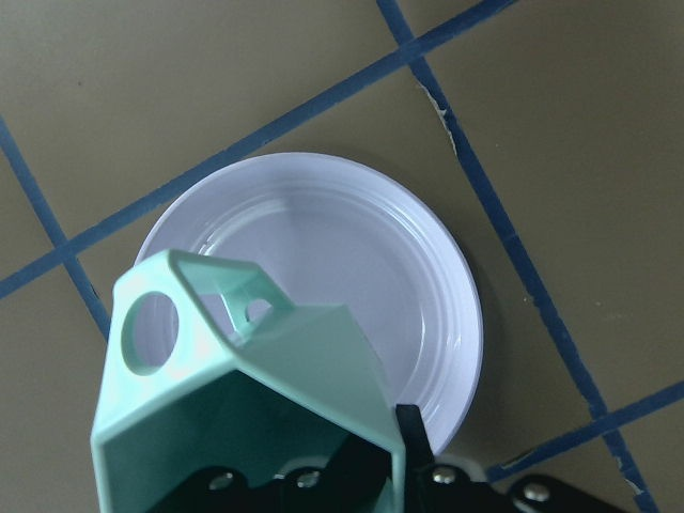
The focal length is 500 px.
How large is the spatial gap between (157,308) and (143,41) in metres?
0.157

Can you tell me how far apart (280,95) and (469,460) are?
242 mm

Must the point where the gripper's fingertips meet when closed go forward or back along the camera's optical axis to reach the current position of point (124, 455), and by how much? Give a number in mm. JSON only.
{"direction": "back", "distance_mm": 19}

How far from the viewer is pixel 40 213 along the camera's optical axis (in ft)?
1.010

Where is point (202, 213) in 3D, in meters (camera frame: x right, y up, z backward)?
(-0.080, 0.026, -0.280)

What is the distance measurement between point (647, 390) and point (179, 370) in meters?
0.266

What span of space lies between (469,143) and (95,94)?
22.2cm

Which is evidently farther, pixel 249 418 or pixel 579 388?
pixel 579 388

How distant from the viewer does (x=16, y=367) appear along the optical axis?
1.053 feet

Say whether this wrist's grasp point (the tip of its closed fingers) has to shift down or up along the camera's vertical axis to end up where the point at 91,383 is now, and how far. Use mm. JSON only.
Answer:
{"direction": "down", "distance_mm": 22}

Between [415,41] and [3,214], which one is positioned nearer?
[415,41]

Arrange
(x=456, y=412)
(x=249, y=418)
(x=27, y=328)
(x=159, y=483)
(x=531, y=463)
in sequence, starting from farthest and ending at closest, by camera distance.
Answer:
(x=27, y=328), (x=531, y=463), (x=456, y=412), (x=249, y=418), (x=159, y=483)

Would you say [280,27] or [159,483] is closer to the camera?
[159,483]

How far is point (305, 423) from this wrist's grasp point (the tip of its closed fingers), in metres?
0.071

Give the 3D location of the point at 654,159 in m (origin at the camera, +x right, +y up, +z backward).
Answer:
(0.168, 0.054, -0.269)

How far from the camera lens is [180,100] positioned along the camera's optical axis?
29.1 cm

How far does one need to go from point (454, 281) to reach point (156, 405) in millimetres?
174

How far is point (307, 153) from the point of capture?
259 mm

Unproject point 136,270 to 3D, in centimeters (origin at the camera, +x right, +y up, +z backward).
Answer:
(-7.0, -0.4, -16.6)

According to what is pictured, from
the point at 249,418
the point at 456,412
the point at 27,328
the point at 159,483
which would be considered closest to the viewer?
the point at 159,483

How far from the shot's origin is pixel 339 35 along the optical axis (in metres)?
0.278

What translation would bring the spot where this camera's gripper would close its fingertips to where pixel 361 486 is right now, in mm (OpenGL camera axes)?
(-9, 6, 49)

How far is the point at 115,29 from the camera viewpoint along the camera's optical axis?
29.1 cm

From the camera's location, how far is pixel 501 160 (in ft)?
0.906

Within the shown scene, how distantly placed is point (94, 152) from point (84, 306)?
0.096m

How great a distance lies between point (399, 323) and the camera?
287mm

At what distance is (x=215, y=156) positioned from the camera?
293 mm
